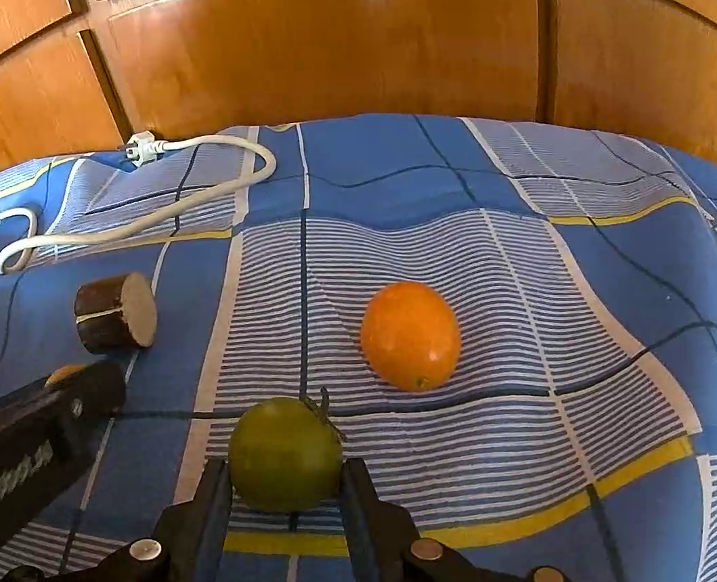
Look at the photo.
Q: depth of the orange fruit at (410, 335)
No need to be exact. Write numbers in words.
A: One hundred thirty-two millimetres
Q: depth of the surface at (72, 218)
No need to be exact. Write numbers in words.
A: Two hundred fifty-five millimetres
Q: depth of the green tomato at (286, 463)
No need to be exact. Write numbers in words.
A: Ninety-seven millimetres
Q: depth of the surface at (405, 474)
No need to be exact. Write numbers in words.
A: One hundred eighteen millimetres
Q: depth of the surface at (590, 444)
No need to be exact. Write numbers in words.
A: One hundred twenty millimetres
Q: depth of the surface at (502, 54)
No need to be exact. Write numbers in words.
A: Three hundred eleven millimetres
Q: distance from camera to the surface at (618, 545)? No need to be exact. Write numbers in words.
A: Ninety-one millimetres
Q: Compute the depth of the surface at (544, 472) in camera coordinates. No need to be exact. Write numbers in words.
A: One hundred fifteen millimetres
